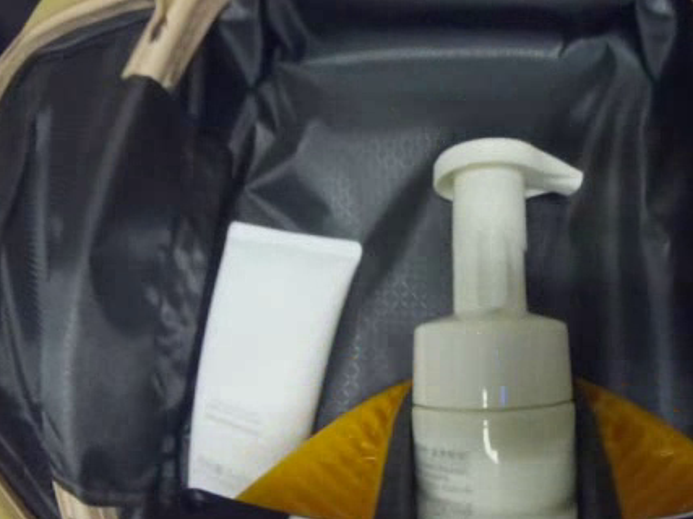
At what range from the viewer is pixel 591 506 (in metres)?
0.083

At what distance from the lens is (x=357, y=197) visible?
0.225 meters

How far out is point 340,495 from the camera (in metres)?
0.094

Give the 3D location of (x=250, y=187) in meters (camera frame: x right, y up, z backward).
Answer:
(-0.044, 0.036, -0.239)

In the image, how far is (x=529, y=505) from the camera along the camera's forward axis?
10.1 centimetres

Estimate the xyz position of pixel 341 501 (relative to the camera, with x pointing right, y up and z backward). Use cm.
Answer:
(-0.4, -5.2, -9.2)

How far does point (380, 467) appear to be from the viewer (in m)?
0.105

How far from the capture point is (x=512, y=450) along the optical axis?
0.339ft

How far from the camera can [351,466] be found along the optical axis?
0.349 ft

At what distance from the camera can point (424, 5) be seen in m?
0.216

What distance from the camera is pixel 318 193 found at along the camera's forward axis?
22.9 cm
